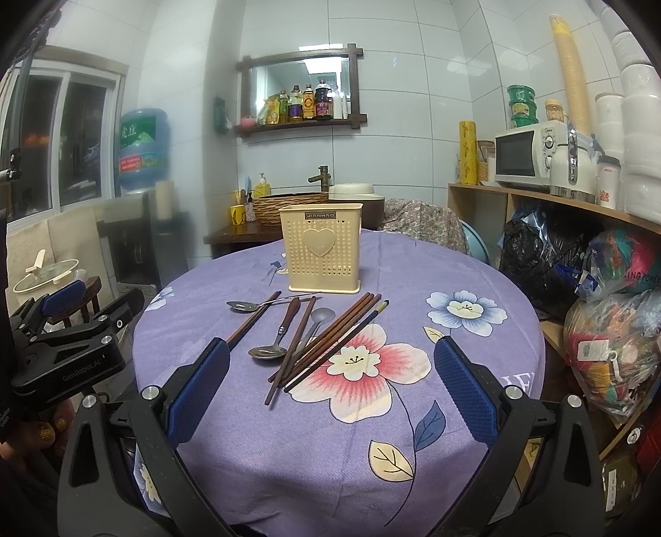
Looking at the surface at (382, 283) and the surface at (431, 128), the camera sits closer to the surface at (382, 283).
The surface at (330, 179) sits 1.41 m from the camera.
The depth at the surface at (481, 221) is 1.30 m.
Measured point to point, the surface at (330, 179) and the surface at (300, 89) are 0.60 m apart.
In this image, the surface at (382, 96) is behind the surface at (326, 367) by roughly 0.95 m.
The camera sees the surface at (300, 89) at a depth of 1.23 m.
